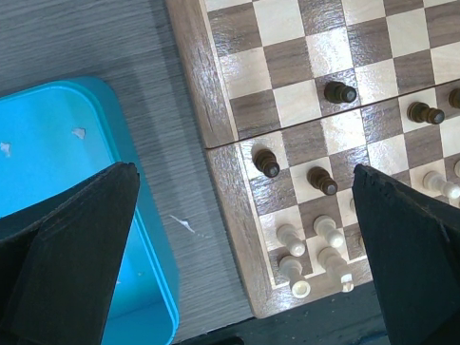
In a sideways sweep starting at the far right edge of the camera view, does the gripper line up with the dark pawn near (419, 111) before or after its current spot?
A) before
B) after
A) before
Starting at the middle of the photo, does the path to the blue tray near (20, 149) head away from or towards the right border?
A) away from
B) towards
A) away from
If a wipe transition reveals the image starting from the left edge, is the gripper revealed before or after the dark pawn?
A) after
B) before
B) before
